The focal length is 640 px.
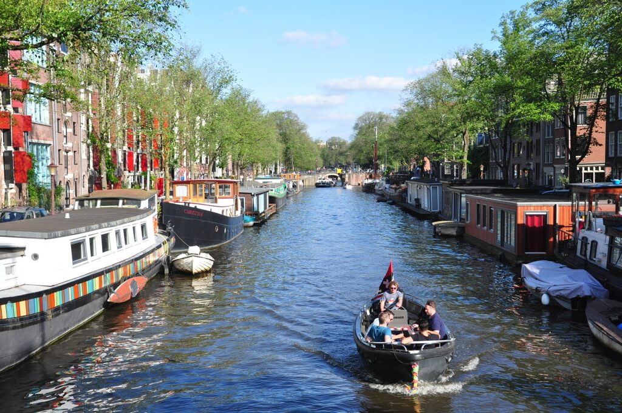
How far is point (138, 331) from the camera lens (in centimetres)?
2264

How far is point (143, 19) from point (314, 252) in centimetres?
2012

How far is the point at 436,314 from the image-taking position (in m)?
17.6

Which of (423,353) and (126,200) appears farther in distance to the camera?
(126,200)

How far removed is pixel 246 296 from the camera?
28.5 metres

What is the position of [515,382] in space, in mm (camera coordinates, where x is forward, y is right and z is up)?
(17625, 5599, -4834)

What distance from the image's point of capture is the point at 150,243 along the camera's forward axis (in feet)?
103

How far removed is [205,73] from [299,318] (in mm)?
54566

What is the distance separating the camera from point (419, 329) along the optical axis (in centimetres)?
1706

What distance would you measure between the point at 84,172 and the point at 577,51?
45.8 metres

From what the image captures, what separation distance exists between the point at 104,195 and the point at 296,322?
1502cm

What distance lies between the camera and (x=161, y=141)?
62531mm

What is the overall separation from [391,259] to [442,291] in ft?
30.6

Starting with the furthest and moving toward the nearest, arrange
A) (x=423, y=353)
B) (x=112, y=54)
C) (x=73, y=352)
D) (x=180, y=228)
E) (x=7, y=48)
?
(x=112, y=54)
(x=180, y=228)
(x=7, y=48)
(x=73, y=352)
(x=423, y=353)

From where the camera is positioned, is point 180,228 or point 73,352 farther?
point 180,228

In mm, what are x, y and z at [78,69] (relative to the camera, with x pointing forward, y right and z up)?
(47156, -17074, 10039)

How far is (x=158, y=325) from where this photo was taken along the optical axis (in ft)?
77.0

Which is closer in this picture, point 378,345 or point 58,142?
point 378,345

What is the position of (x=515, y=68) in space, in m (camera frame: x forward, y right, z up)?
(46.44, 14.75, 9.93)

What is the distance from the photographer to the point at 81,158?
62438 millimetres

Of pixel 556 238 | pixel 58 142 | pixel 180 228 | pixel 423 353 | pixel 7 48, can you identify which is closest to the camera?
pixel 423 353

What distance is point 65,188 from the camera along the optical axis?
5706cm

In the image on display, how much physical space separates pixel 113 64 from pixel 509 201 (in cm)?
3015
